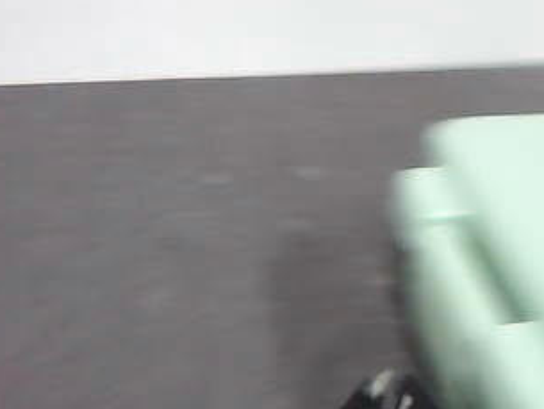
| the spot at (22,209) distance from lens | 52.9 cm |
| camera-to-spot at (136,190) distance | 54.6 cm |
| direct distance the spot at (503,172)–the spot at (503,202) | 3.1 cm |
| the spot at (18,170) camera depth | 57.7 cm |
